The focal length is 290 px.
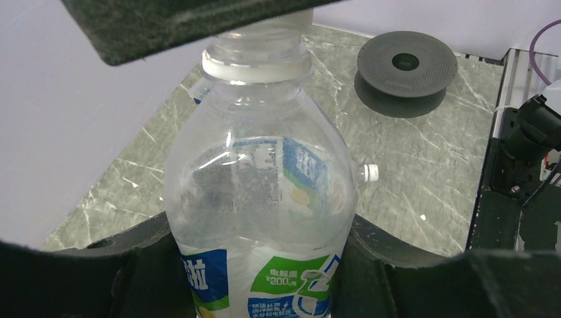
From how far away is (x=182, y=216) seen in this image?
8.1cm

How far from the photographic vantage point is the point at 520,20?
614 millimetres

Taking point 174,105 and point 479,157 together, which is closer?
point 479,157

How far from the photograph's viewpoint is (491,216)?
18.96 inches

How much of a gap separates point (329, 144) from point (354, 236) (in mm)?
30

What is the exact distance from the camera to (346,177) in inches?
3.34

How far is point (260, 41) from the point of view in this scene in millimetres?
69

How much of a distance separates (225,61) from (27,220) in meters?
0.657

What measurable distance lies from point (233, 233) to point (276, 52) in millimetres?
49

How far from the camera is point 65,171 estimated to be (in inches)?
21.91

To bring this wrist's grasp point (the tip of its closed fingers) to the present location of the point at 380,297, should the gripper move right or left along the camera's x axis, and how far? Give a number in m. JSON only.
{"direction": "right", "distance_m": 0.028}

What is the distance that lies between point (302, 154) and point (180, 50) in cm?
73.3

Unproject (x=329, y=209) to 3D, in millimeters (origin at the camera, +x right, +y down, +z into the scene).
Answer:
(14, 14, 80)

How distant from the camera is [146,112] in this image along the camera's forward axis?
680mm

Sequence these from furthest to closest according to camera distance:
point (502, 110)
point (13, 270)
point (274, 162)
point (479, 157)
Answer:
point (502, 110) > point (479, 157) > point (274, 162) > point (13, 270)

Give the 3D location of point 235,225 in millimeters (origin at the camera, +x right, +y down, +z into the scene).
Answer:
(-12, 18, 78)

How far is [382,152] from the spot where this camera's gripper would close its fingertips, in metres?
0.472

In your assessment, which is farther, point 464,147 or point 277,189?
point 464,147

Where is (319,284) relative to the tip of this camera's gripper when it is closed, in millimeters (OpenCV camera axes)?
(18, 21, -62)

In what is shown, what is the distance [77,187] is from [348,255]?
668 millimetres

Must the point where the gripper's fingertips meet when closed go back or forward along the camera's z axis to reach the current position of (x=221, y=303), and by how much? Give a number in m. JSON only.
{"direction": "back", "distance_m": 0.059}

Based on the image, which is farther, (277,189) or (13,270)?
(277,189)

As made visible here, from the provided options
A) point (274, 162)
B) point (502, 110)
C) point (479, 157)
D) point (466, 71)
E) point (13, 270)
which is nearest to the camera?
point (13, 270)

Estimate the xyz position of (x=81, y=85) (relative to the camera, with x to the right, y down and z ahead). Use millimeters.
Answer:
(-372, -141, 528)

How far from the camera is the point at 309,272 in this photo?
84mm

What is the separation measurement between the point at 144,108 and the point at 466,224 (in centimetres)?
70.5

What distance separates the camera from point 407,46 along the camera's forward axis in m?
0.620
